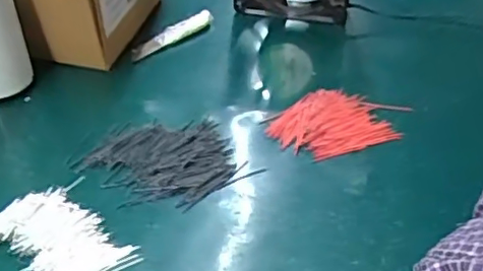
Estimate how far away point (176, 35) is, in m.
0.574
